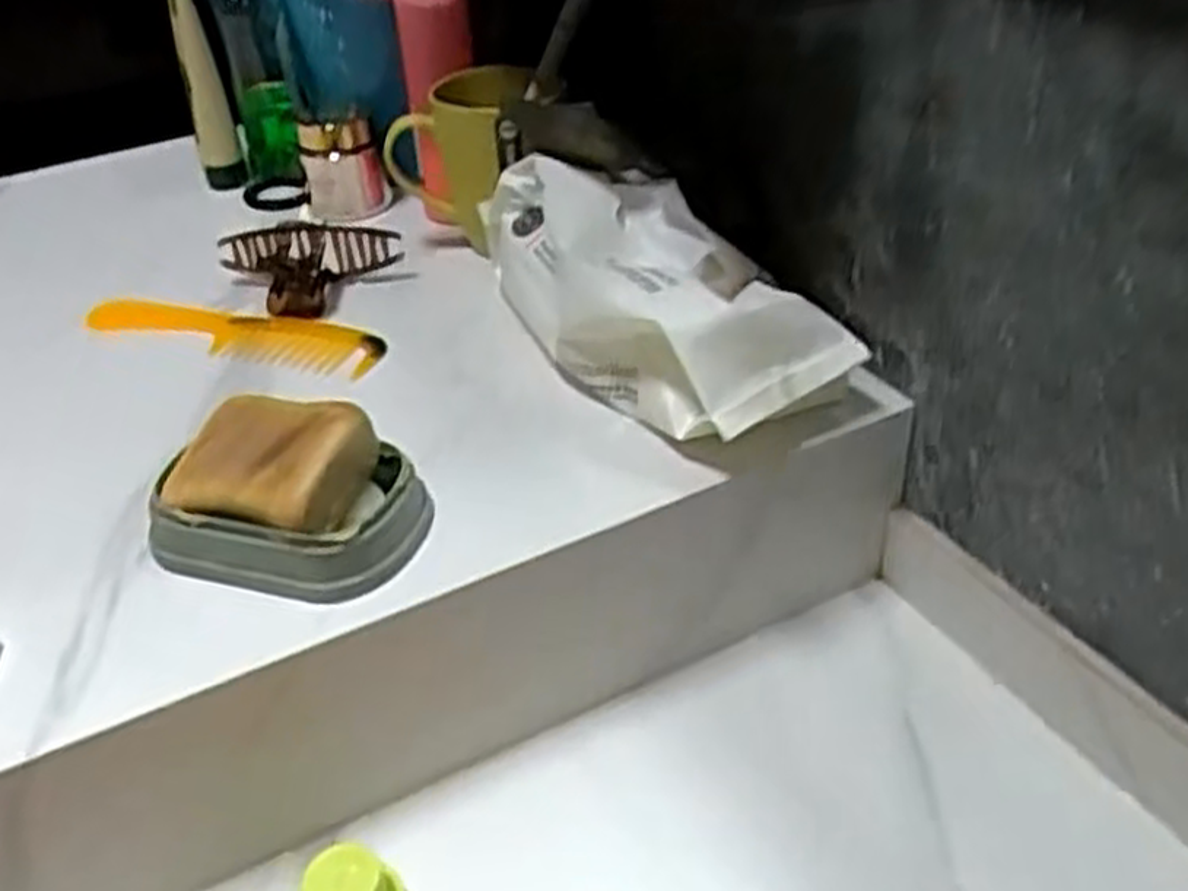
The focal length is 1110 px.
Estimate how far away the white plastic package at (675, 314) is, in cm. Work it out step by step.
Edges: (501, 173), (787, 414)
True size ≈ 20.7 cm
Apparent size = √((787 - 501)² + (414 - 173)²) = 374 px
Distance from the camera = focal length · true size / apparent size = 1110 · 20.7 / 374 = 61.4 cm
